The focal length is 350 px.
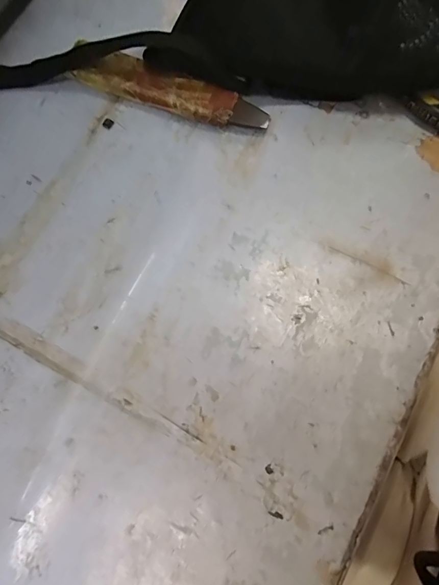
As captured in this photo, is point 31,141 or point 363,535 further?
point 363,535

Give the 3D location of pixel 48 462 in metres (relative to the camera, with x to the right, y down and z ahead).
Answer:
(-0.122, 0.122, 0.253)

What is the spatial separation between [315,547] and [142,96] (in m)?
0.372

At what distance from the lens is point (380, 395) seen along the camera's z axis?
25.9 centimetres

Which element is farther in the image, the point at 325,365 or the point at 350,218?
the point at 350,218

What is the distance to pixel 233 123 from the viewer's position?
11.86 inches

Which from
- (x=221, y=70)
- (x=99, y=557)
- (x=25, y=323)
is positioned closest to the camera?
(x=99, y=557)

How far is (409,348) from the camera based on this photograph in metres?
0.265

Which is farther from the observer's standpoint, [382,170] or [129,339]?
[382,170]

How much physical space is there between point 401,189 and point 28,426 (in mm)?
347

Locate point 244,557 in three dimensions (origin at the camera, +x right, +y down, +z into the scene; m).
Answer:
(0.017, 0.178, 0.237)

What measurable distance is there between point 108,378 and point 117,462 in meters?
0.059

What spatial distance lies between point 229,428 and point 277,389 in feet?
0.148

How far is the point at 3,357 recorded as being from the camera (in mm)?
270

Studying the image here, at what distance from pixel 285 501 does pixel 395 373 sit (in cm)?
12.1

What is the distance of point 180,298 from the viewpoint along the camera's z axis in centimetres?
28.0

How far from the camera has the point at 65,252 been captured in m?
0.289

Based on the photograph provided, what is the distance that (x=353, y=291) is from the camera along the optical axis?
0.275 m

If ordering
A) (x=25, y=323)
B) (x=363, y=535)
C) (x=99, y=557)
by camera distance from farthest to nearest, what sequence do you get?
(x=363, y=535) > (x=25, y=323) > (x=99, y=557)

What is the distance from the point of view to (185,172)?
30.4cm

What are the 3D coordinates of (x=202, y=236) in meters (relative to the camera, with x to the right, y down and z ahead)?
(-0.014, -0.047, 0.291)

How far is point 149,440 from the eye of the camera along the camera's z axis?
255 mm

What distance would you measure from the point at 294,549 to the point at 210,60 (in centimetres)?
37.9
